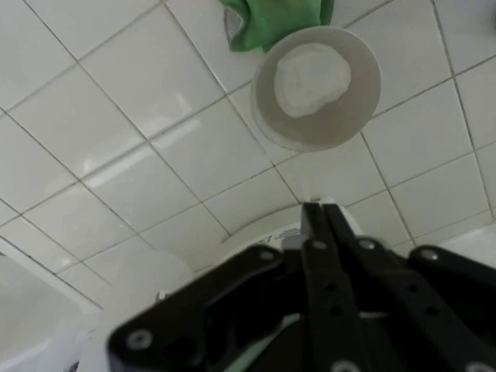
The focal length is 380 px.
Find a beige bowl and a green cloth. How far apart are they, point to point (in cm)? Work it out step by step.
Beige bowl: pixel (316, 132), depth ≈ 40.3 cm
Green cloth: pixel (261, 19), depth ≈ 35.2 cm
Gap in the image plane ≈ 11.4 cm
Depth gap = 40.3 − 35.2 = 5.1 cm
Total distance = √(gap in the image plane² + depth gap²) = √(11.4² + 5.1²) = 12.5 cm
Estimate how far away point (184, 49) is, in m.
0.391
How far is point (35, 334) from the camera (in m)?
0.780
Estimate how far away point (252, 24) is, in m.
0.359
